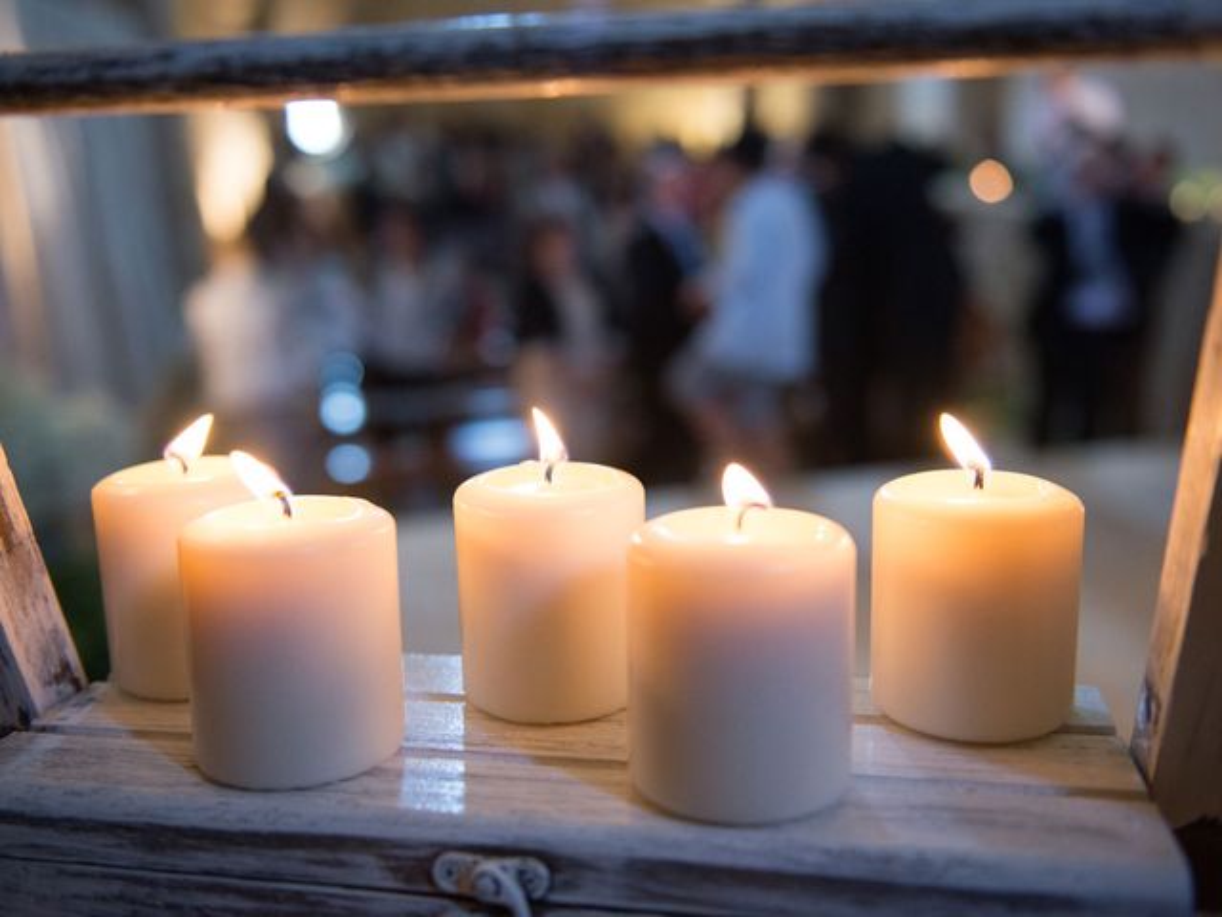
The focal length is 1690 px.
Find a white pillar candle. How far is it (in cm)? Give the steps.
Position in the image: (739, 660)
Opposite edges: (739, 469), (739, 820)
Size in pixels = 820 − 469 = 351 px
Physical size ≈ 10.8 cm
Depth = focal length × physical size / size in pixels = 1690 × 10.8 / 351 = 52.0 cm
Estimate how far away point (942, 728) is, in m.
0.554
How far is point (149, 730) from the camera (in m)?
0.571
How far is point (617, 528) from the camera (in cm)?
55.7
